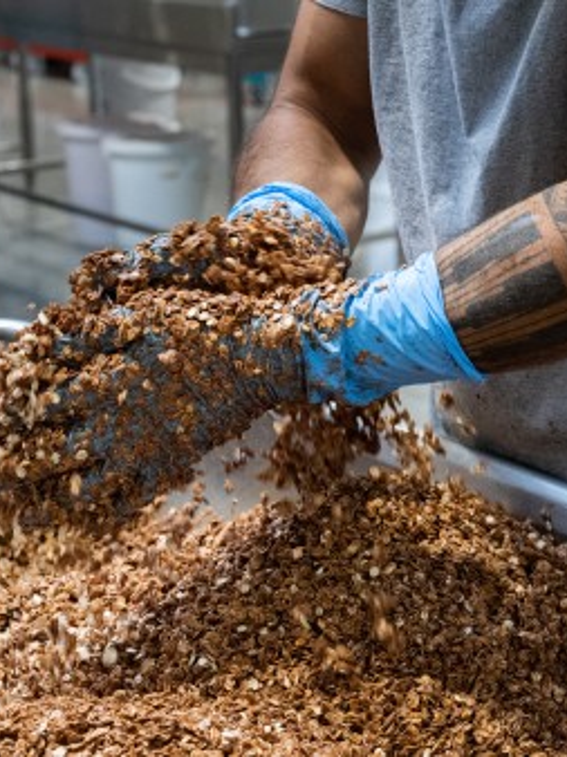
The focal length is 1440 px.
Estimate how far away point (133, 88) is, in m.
5.586
